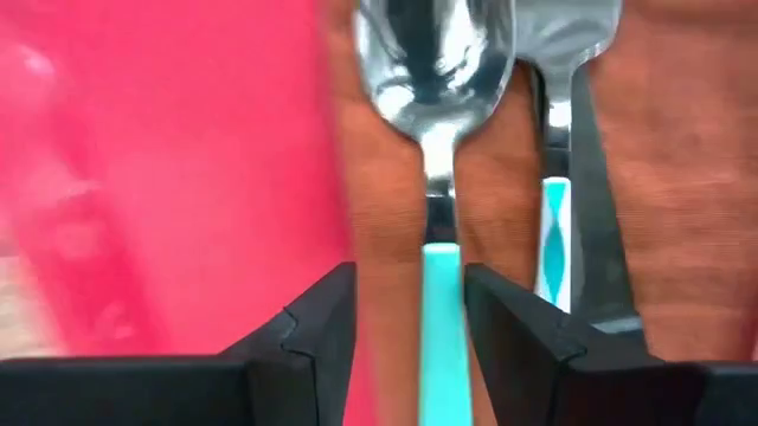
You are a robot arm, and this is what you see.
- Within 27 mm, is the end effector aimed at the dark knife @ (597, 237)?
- no
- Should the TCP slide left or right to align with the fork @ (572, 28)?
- My answer: right.
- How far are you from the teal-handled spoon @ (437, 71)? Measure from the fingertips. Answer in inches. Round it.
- Estimated at 2 in.
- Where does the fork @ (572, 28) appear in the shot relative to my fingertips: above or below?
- In the shot, the fork @ (572, 28) is above the fingertips.
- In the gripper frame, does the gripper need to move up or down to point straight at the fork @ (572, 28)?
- It's up in the gripper's frame.
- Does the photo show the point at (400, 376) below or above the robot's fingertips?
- The point at (400, 376) appears below the robot's fingertips in the photo.
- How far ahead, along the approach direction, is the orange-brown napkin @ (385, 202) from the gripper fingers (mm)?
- About 13 mm along the axis.
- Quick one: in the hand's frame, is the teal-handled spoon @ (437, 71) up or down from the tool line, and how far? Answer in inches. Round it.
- It's 2 in up in the gripper's frame.
